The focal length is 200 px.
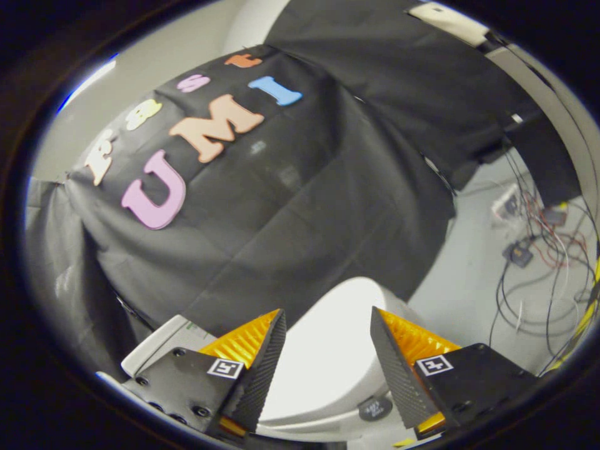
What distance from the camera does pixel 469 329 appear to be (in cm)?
33.9

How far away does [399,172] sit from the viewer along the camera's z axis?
79.1cm

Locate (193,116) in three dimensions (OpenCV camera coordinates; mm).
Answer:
(-487, -537, 681)

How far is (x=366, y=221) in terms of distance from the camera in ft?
2.473

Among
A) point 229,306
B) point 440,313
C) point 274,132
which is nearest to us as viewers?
point 440,313

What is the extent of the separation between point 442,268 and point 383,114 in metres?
0.889

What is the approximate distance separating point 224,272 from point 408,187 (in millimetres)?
831

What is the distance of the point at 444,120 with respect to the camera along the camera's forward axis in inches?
24.72

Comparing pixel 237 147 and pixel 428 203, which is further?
pixel 428 203

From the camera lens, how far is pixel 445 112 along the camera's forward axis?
591mm

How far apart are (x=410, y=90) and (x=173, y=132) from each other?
1063mm

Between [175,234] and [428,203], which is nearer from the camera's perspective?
[175,234]

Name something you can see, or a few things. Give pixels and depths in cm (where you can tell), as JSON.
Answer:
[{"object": "black cloth wall", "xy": [300, 206], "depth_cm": 73.1}, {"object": "small dark round button", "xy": [375, 409]}, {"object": "toilet", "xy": [332, 369]}, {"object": "pale floor", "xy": [469, 275], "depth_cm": 48.6}]

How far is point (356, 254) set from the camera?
72.9 cm

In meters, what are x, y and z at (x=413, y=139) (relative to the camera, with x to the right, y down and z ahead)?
(0.539, -0.502, 0.817)

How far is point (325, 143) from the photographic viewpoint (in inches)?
30.57

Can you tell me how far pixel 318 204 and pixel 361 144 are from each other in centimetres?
38.8

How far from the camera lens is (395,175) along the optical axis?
79.0 centimetres
